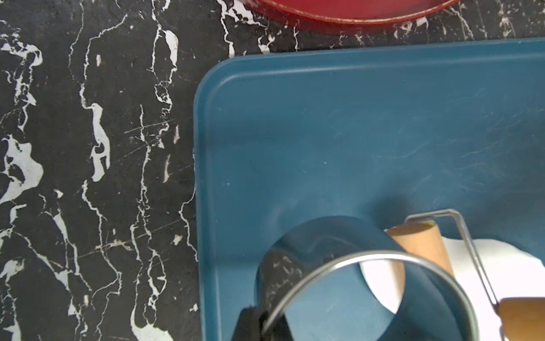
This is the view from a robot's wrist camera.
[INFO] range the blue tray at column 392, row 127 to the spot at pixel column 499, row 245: 0.10 m
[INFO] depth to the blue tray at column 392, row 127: 0.21 m
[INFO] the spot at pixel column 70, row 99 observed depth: 0.19 m
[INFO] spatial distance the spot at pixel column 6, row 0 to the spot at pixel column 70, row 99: 0.09 m
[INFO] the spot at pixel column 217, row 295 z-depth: 0.18 m
